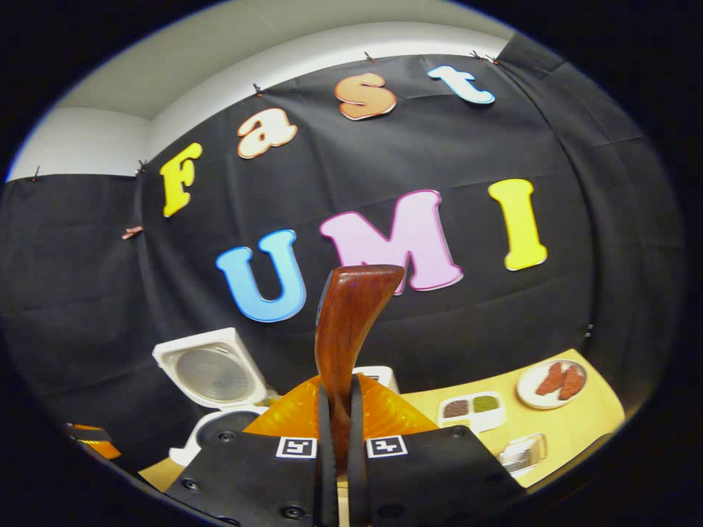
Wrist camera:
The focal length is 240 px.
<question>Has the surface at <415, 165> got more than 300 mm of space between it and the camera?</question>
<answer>yes</answer>
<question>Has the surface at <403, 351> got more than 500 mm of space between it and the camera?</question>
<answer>yes</answer>
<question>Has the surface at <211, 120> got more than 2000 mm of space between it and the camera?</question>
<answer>no</answer>
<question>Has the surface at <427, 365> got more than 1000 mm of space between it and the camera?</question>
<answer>no</answer>
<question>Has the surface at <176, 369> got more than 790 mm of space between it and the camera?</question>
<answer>no</answer>
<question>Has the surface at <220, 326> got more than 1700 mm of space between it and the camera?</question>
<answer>no</answer>
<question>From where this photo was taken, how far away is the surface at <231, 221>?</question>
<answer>731 mm.</answer>
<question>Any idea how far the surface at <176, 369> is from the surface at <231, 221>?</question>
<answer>They're about 573 mm apart.</answer>
